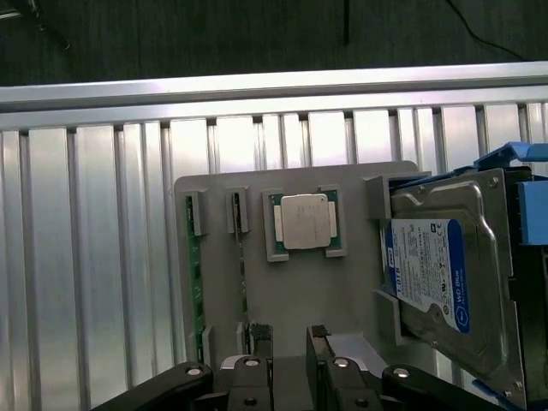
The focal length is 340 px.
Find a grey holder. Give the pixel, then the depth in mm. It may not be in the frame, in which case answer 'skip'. (342, 283), 282 mm
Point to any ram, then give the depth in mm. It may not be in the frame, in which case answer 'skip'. (195, 274), 262 mm
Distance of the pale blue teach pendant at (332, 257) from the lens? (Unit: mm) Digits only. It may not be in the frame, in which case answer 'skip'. skip
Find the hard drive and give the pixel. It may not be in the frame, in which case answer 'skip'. (445, 274)
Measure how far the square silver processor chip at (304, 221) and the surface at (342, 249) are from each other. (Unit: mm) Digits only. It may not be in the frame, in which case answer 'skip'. 38
